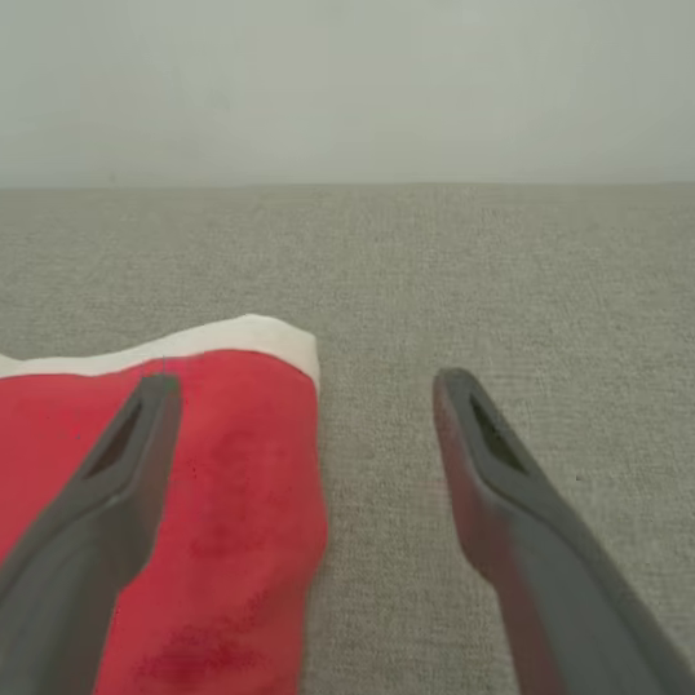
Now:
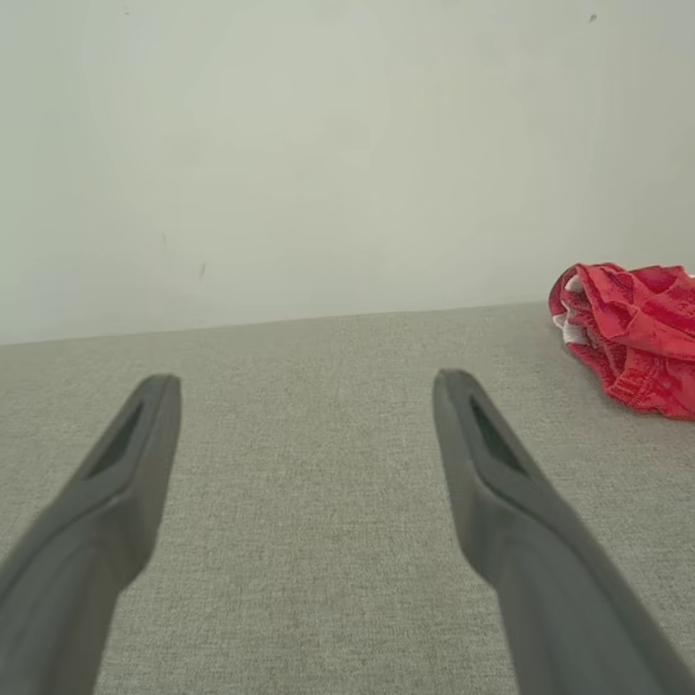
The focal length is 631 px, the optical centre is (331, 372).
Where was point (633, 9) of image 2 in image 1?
out of view
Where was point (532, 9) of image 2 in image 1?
out of view
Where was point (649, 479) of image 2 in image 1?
out of view
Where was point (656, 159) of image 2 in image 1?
out of view
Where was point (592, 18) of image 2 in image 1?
out of view
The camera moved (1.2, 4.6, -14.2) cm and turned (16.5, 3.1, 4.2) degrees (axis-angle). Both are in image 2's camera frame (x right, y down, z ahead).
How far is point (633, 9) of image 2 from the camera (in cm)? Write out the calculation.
Match in image 1: out of view, so can't triangulate
Depth ≈ 54.7 cm
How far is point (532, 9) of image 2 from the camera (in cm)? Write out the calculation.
Match in image 1: out of view, so can't triangulate
Depth ≈ 54.8 cm
